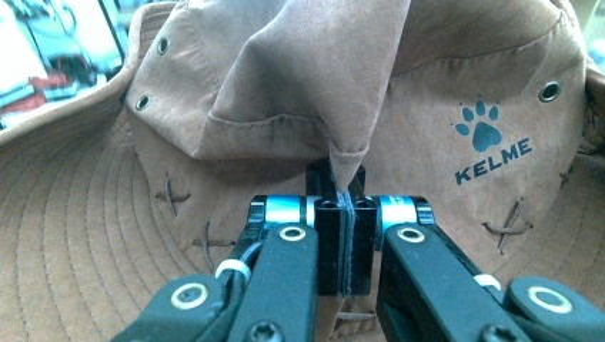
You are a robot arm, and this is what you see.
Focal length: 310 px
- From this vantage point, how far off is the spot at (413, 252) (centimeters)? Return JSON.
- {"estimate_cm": 6.9}
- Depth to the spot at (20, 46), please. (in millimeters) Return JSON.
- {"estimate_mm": 2135}
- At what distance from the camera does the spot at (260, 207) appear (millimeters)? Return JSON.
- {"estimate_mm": 90}
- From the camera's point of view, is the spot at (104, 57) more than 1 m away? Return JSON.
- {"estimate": true}
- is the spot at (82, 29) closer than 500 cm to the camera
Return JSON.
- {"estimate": true}
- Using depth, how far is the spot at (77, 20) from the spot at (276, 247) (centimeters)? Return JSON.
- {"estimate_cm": 320.6}
